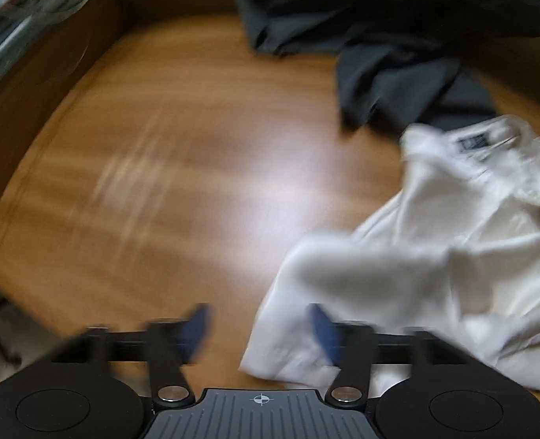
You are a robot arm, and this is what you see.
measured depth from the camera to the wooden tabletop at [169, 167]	30.6 cm
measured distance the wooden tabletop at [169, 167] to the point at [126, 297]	14.5 cm
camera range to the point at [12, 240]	28.7 cm
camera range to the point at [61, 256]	26.7 cm
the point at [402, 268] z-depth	17.1 cm
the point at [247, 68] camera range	38.1 cm
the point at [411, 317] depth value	17.3 cm
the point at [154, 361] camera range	7.0 cm
